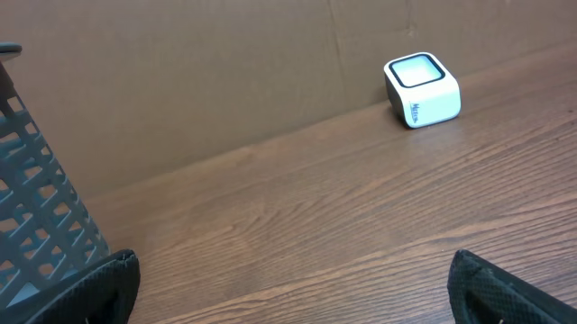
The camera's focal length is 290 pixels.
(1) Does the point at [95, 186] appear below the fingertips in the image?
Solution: no
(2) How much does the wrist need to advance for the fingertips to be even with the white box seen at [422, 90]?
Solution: approximately 394 millimetres
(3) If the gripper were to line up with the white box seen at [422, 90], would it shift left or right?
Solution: right
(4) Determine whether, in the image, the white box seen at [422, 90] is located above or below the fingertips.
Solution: above
